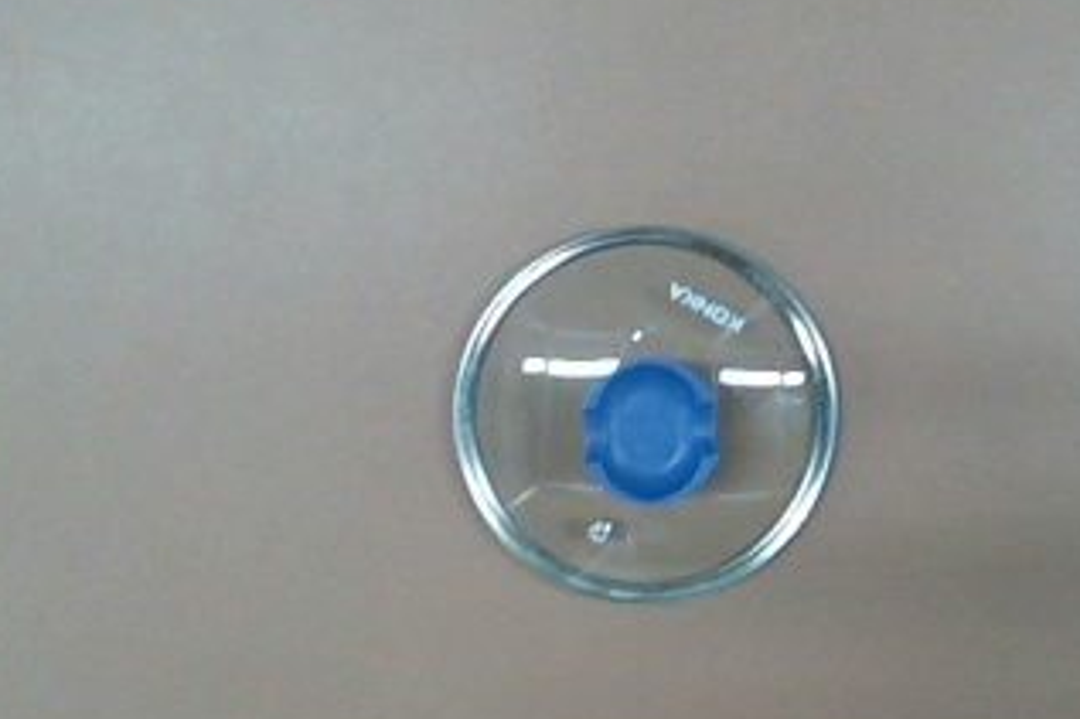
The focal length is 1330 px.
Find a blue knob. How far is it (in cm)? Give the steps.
Location: (652, 417)
Edges: (650, 359), (650, 502)
Size in pixels = 502 - 359 = 143 px
True size ≈ 5.9 cm
Distance from the camera = focal length · true size / size in pixels = 1330 · 5.9 / 143 = 54.9 cm
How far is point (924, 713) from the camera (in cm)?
63.7
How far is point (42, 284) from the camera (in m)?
0.582
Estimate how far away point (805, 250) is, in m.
0.599
